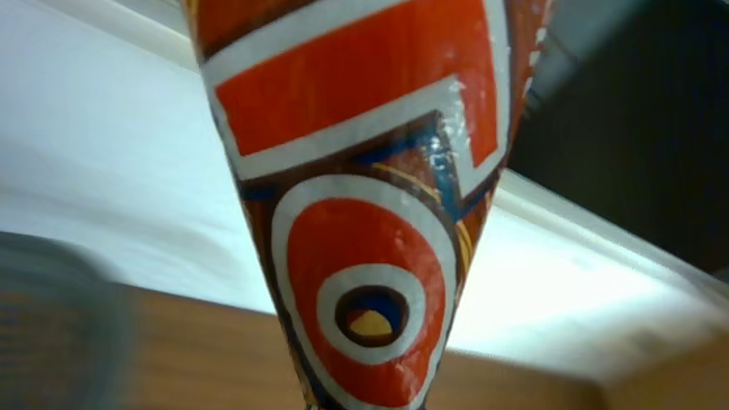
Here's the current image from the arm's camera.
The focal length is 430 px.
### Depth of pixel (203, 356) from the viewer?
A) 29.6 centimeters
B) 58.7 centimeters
B)

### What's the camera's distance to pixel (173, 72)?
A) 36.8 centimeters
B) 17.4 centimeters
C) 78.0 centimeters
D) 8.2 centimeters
A)

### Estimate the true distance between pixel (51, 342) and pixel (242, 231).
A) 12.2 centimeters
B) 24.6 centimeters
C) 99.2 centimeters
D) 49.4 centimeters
B)

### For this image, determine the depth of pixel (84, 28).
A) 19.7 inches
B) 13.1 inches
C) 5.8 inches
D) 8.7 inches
B)

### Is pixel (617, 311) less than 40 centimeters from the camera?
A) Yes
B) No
B)

